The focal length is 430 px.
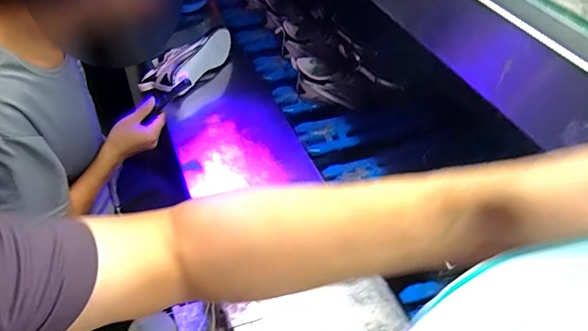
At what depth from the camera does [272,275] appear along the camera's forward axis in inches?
12.42

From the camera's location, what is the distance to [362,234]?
292mm

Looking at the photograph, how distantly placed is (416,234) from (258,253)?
107 mm

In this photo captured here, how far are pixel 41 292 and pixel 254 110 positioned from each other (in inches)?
27.78

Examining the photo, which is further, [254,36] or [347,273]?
[254,36]

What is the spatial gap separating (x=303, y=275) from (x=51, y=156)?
463 millimetres

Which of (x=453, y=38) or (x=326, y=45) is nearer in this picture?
(x=453, y=38)

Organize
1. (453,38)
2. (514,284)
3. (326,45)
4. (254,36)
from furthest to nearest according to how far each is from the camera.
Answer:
(254,36) → (326,45) → (453,38) → (514,284)

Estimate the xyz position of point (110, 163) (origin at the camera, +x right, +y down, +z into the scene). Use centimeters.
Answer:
(-32.5, -0.3, 72.7)

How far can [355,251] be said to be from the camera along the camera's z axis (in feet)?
0.978

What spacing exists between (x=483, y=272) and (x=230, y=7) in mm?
1207

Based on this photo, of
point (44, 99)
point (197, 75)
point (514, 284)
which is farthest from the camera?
point (197, 75)

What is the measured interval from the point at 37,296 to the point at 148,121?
1.812ft

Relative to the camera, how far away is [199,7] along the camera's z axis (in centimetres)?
120.7

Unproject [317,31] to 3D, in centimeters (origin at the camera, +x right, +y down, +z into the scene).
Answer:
(4.8, -31.6, 107.5)

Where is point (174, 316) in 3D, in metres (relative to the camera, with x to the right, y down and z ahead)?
(-0.185, 0.233, 0.628)

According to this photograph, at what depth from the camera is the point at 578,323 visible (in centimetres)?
23.3

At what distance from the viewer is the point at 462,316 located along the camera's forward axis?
0.254 m

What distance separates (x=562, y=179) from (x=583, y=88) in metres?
0.179

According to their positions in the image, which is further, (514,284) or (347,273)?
(347,273)

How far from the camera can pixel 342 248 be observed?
0.298 m

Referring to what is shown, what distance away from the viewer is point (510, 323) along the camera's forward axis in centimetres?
24.6

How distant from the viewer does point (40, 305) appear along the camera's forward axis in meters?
0.228
